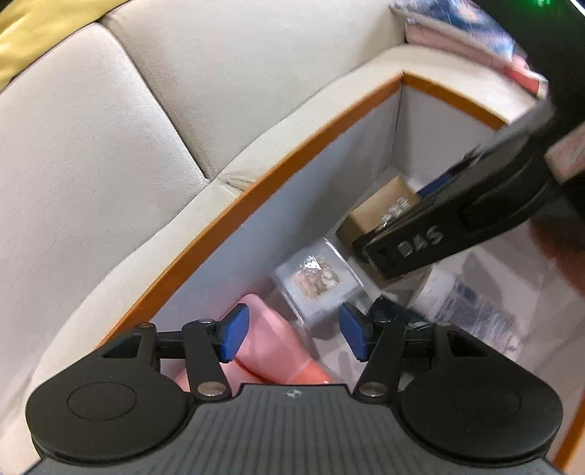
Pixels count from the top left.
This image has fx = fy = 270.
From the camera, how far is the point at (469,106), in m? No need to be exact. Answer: around 0.19 m
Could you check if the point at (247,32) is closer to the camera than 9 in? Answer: no
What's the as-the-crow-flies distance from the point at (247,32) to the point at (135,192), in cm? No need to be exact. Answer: around 35 cm
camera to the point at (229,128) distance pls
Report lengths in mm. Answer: around 453 mm
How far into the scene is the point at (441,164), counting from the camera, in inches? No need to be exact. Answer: around 10 in
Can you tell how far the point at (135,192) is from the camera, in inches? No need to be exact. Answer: around 15 in
